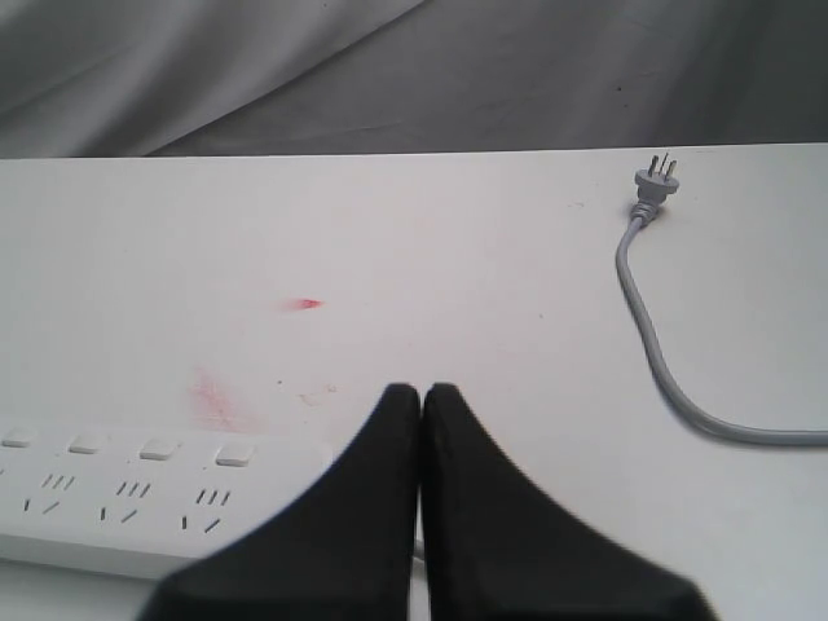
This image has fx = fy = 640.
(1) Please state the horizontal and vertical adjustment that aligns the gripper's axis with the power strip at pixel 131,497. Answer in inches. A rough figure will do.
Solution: left 5, then down 5
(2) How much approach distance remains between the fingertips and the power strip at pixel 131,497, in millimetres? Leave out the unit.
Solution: 153
